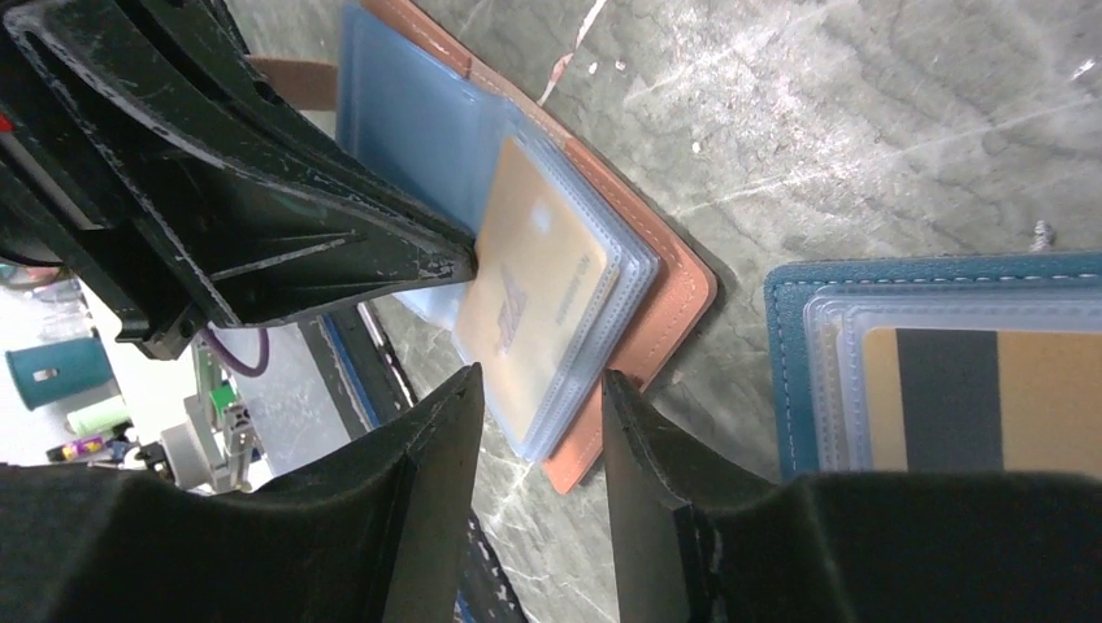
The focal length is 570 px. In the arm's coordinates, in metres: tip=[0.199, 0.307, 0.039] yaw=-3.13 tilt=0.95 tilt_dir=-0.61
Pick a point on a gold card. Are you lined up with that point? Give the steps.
Gold card: pixel (541, 282)
Where the gripper would land if lowered vertically: (575, 364)
Error right in the picture: about -0.016 m
Error up in the picture: about 0.020 m
Picture right, in the arm's axes = (cos(yaw), sin(yaw)) = (cos(-3.13), sin(-3.13)) = (-1.000, -0.012)
Picture up, in the arm's axes = (-sin(yaw), cos(yaw)) = (0.012, -1.000)
Move = error right * picture right + error up * picture up = -0.016 * (-1.000, -0.012) + 0.020 * (0.012, -1.000) = (0.016, -0.020) m
Goal = tip + move = (0.199, 0.307) + (0.016, -0.020) = (0.215, 0.287) m
Length of the move = sqrt(0.016^2 + (-0.020)^2) = 0.026 m
Lined up (within 0.02 m)? 0.026 >= 0.02, so no
